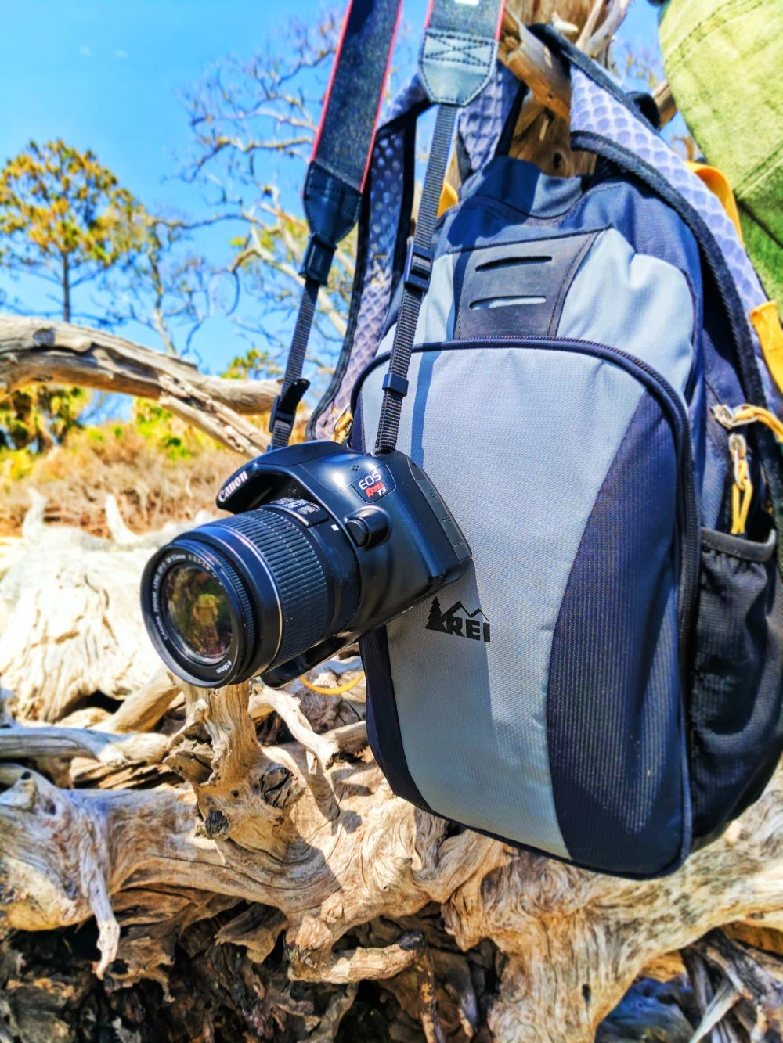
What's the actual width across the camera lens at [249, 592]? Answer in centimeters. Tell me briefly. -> My estimate is 7.5 cm.
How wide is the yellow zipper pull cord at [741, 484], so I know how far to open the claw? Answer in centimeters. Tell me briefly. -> Around 1.0 cm across.
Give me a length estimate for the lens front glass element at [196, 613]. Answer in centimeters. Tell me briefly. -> I'd say 4.7 cm.
